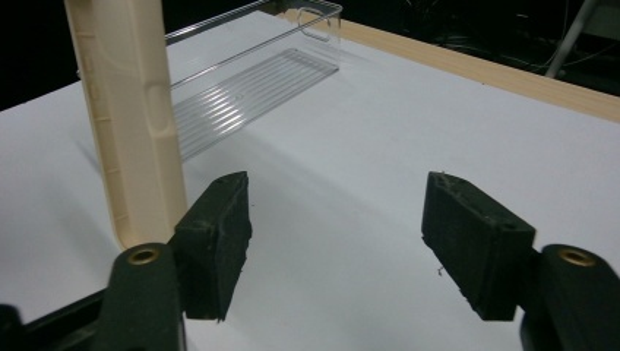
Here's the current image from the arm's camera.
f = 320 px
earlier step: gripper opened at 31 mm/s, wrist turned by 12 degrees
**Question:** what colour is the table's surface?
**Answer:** white

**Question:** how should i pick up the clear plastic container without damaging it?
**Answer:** grip one of its thin walls gently and lift it slowly so the plastic doesn't crack.

**Question:** What's the spatial distance between the spot at (132, 125) and the surface at (101, 223)?
**Answer:** 14.8 centimetres.

**Question:** Depth reading at the surface at (274, 167)?
**Answer:** 28.4 centimetres.

**Question:** Camera distance of the spot at (132, 125)?
**Answer:** 14.8 centimetres.

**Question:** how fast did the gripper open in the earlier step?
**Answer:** it opened at 31 mm/s.

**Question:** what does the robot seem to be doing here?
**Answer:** reaching toward the tabletop, gripper open

